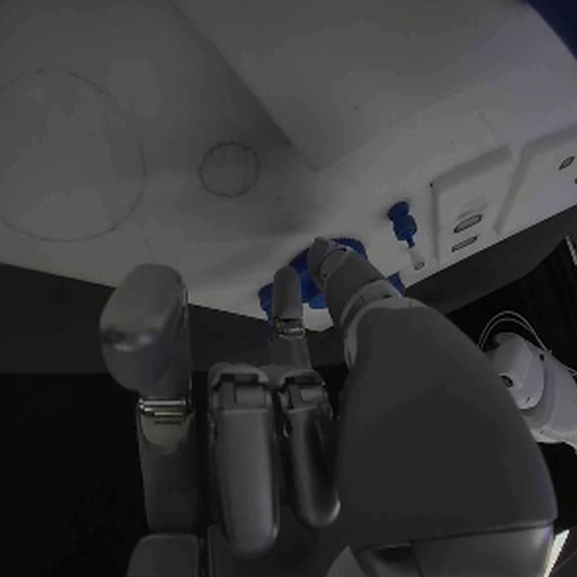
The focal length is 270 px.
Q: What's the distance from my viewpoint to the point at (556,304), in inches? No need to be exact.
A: 33in
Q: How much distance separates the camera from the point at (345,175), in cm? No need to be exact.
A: 12cm
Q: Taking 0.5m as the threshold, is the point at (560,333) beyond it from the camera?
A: Yes
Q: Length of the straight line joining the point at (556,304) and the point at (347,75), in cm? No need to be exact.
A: 151cm
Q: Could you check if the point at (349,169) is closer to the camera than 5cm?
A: No
